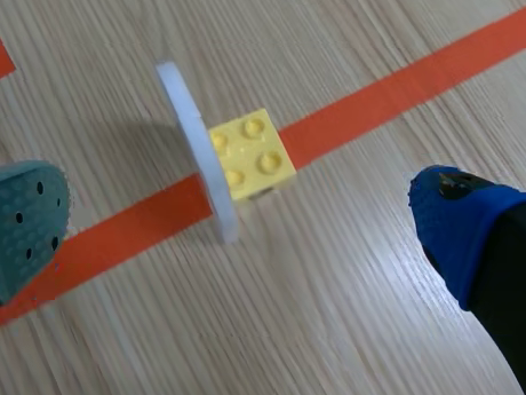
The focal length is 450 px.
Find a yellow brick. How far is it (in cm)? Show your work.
Location: (250, 153)
Edges: (238, 118), (265, 189)
Size in pixels = sqrt((265 - 238)^2 + (189 - 118)^2) = 76 px
True size: about 3.3 cm
Distance from the camera = focal length * true size / size in pixels = 450 * 3.3 / 76 = 19.5 cm
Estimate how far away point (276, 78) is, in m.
0.222
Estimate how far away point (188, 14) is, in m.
0.228
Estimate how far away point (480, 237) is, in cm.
8.9
